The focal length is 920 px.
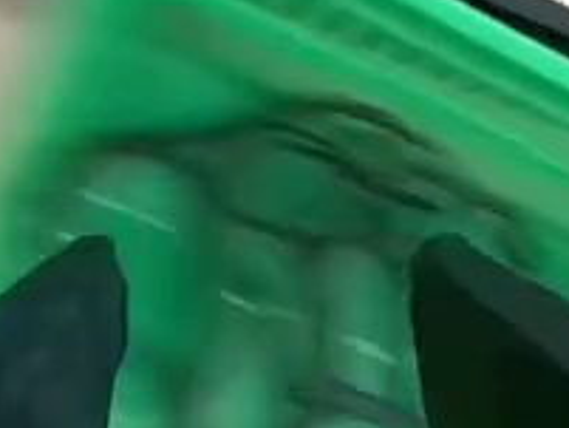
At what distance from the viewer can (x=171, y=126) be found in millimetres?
183

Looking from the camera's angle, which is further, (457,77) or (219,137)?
(219,137)

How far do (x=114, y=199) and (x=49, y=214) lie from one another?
0.013 meters

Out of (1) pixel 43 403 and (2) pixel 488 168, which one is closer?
(1) pixel 43 403

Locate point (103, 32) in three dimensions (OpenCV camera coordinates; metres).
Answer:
(-0.029, -0.029, 0.142)

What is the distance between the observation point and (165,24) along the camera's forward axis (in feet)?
0.564

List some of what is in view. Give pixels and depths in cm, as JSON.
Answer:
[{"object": "green basket", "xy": [352, 296], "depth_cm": 19.6}]

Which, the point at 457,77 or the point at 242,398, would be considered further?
the point at 242,398

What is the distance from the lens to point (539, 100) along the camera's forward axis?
0.164 metres

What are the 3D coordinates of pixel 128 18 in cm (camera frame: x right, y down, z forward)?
(-2.8, -3.5, 16.2)

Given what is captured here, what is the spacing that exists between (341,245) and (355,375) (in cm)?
2.7

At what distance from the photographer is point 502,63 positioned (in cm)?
15.6

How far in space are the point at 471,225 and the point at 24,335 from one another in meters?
0.142

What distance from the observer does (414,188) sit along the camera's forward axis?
0.199m

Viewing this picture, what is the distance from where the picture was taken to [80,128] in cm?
17.1

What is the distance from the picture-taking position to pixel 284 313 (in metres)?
0.192

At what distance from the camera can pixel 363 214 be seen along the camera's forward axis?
0.196 meters
